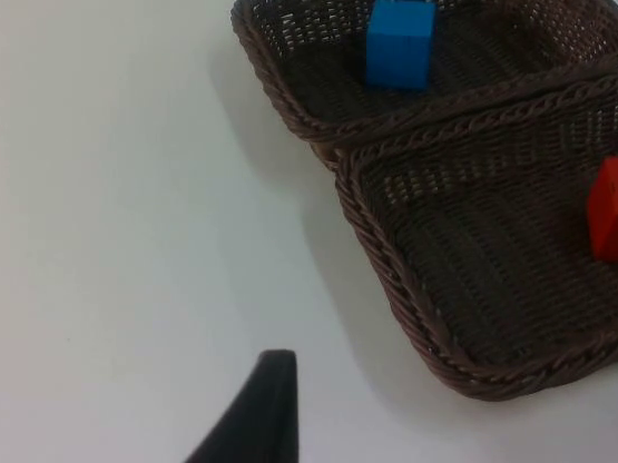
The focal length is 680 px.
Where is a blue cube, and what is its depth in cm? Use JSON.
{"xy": [400, 29], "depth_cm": 53.1}
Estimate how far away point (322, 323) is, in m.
0.45
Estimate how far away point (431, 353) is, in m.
0.36
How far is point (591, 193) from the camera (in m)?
0.47
